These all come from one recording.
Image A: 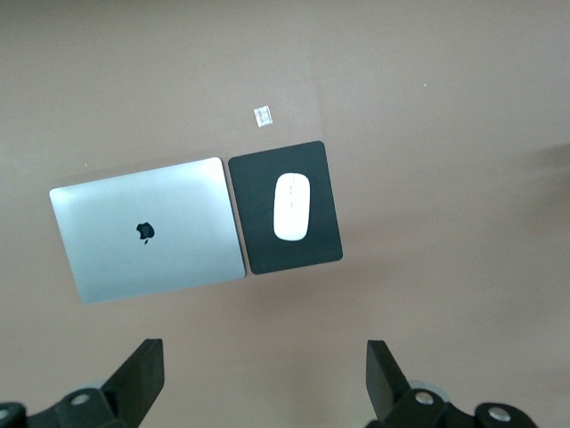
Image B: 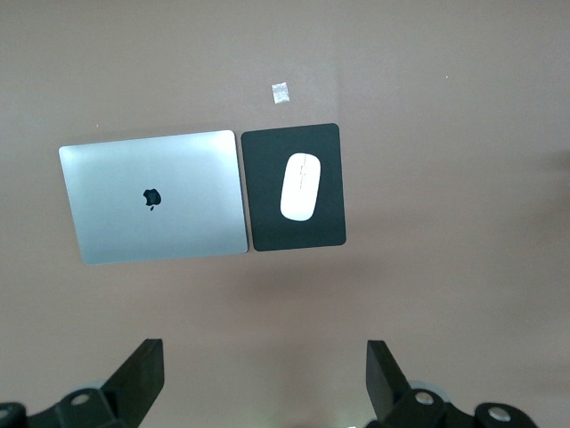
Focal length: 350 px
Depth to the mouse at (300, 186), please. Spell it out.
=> Twenty-three inches
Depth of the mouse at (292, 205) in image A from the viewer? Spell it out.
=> Twenty-three inches
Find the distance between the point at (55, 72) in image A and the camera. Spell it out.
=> Twenty-two inches
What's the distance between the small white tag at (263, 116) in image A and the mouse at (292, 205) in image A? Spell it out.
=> Six inches
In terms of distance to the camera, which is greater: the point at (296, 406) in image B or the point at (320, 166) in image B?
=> The point at (296, 406) in image B
